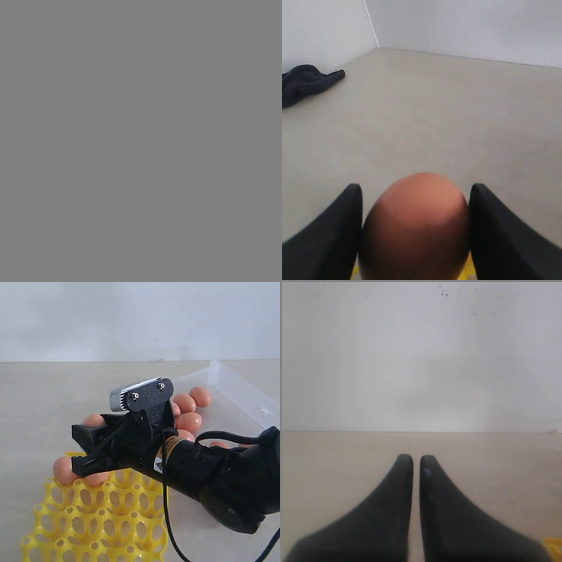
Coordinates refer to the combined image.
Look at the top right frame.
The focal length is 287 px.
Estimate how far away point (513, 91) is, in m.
0.480
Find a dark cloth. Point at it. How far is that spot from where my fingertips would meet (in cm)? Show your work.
Where the fingertips would meet: at (417, 204), depth ≈ 12.0 cm
Dark cloth: at (298, 84), depth ≈ 67.4 cm
Forward = object depth − fingertip depth = 67.4 − 12.0 = 55.4 cm
Right of the fingertips ≈ -28.1 cm
Down from the fingertips ≈ -13.2 cm
Total distance = √(forward² + right² + down²) = √(55.4² + (-28.1)² + (-13.2)²) = 63.5 cm
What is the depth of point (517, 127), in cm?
39.6
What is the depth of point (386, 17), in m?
0.780
